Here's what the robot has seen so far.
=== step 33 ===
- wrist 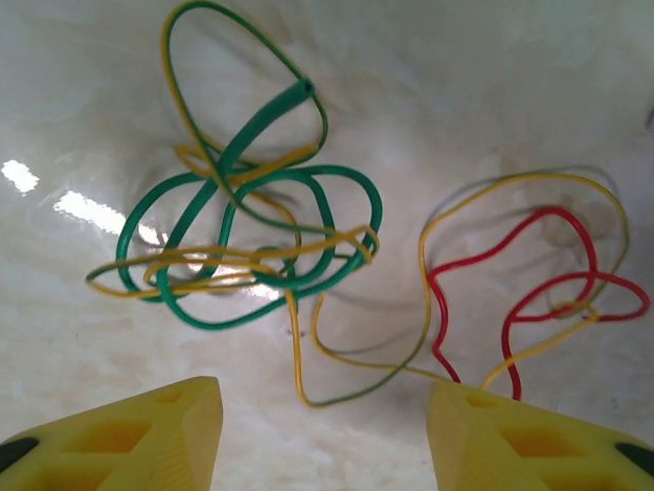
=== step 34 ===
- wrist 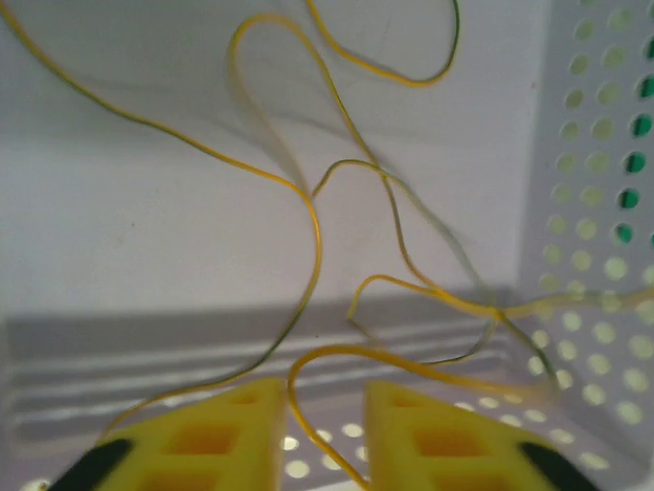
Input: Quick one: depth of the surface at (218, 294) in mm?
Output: 169 millimetres
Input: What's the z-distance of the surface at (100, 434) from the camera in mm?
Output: 161 millimetres
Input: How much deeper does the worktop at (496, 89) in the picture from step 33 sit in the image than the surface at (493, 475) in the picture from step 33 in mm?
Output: 74 millimetres
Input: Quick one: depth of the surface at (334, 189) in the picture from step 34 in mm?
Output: 178 millimetres
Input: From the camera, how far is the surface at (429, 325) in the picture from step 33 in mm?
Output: 183 millimetres
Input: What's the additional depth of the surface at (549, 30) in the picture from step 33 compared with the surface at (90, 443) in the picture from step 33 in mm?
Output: 63 millimetres
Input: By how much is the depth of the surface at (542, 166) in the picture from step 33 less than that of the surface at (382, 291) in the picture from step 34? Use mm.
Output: 40 millimetres
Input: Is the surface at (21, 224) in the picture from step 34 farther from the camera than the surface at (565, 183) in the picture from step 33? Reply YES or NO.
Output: NO
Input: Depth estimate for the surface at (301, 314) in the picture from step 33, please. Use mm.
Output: 161 millimetres
